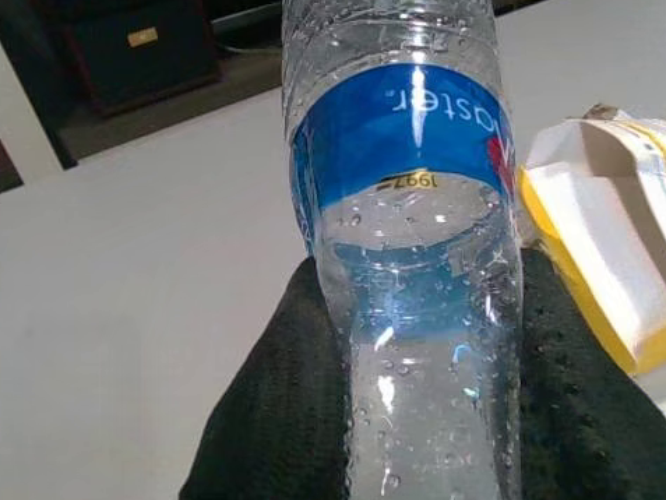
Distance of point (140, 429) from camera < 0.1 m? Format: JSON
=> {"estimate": false}
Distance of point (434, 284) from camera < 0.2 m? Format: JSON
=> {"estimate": true}
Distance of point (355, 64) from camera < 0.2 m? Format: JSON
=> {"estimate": true}
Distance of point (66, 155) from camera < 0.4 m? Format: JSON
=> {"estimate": false}
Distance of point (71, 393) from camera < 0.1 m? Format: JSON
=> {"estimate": false}
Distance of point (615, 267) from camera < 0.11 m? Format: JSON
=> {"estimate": false}
